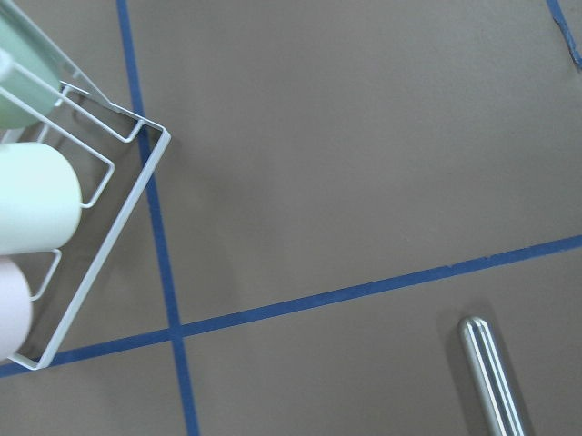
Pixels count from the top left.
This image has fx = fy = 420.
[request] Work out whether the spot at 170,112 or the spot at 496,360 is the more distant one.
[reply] the spot at 170,112
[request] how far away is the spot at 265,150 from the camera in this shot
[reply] about 38.1 centimeters
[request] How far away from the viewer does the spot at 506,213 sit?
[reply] about 36.3 centimeters
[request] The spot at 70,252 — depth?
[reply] about 36.5 centimeters
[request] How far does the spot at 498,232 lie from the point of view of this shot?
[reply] about 36.0 centimeters
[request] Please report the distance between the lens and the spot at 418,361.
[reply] about 34.1 centimeters
